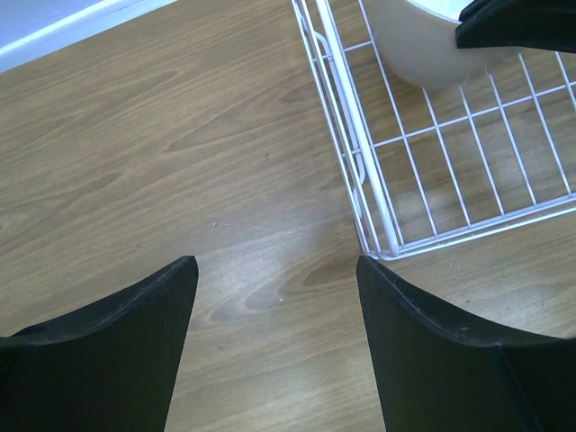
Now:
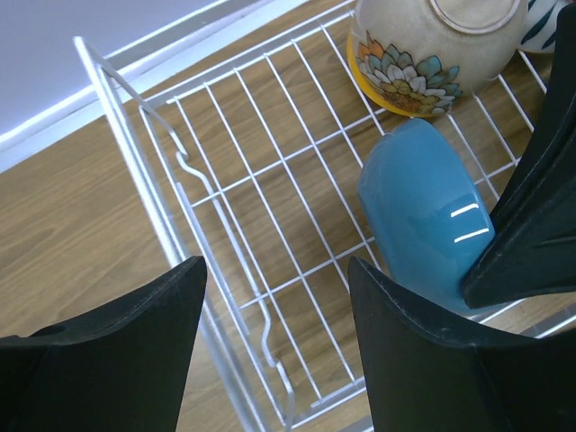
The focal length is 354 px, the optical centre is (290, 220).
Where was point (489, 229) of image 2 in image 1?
moved
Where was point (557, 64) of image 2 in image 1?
moved
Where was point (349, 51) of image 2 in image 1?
out of view
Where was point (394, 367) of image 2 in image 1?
on the gripper
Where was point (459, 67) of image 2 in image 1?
out of view
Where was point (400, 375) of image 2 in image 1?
on the gripper
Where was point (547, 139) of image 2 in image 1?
moved
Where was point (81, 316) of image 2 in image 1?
on the gripper
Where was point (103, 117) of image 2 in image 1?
out of view
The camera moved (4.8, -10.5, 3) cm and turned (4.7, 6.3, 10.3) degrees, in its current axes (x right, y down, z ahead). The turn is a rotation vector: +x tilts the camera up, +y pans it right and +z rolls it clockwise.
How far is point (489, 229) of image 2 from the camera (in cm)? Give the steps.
Match in image 1: it moved, so can't triangulate
Depth ≈ 14.7 cm
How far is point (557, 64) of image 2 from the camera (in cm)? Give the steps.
Match in image 1: it moved, so can't triangulate
Depth ≈ 14.0 cm
